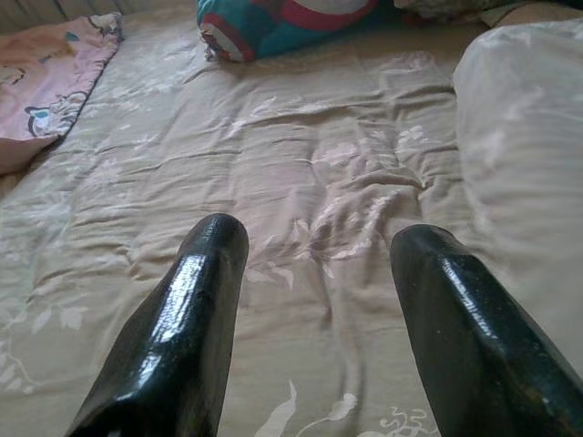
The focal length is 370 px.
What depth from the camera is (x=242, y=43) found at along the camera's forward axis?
2.804 ft

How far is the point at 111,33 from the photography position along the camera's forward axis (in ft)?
3.64

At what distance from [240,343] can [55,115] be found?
0.76m

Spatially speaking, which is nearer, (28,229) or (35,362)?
(35,362)

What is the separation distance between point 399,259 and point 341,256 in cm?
37.1

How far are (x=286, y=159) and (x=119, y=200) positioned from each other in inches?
11.49

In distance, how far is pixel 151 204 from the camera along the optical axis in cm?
60.1

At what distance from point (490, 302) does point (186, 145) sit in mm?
704

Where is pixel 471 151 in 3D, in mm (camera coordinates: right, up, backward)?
(280, 105, -566)

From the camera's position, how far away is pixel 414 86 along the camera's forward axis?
2.341 feet

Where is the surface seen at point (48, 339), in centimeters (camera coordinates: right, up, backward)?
(-29.7, -14.7, -44.7)

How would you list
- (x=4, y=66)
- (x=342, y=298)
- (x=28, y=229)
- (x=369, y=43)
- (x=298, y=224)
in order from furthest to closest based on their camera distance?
(x=4, y=66)
(x=369, y=43)
(x=28, y=229)
(x=298, y=224)
(x=342, y=298)

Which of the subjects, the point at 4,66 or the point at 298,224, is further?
the point at 4,66

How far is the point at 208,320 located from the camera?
0.06 m

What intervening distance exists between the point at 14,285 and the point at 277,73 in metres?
0.65

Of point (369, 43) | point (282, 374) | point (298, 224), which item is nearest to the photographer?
point (282, 374)

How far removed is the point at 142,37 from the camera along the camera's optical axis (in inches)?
45.06

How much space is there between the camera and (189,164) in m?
0.67

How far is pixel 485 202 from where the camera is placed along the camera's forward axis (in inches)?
19.37

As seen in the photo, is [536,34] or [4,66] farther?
[4,66]

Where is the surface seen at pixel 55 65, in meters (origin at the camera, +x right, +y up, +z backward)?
(-0.672, 0.438, -1.034)

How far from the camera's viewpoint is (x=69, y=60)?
3.423 ft

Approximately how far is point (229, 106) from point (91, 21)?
72.1 centimetres
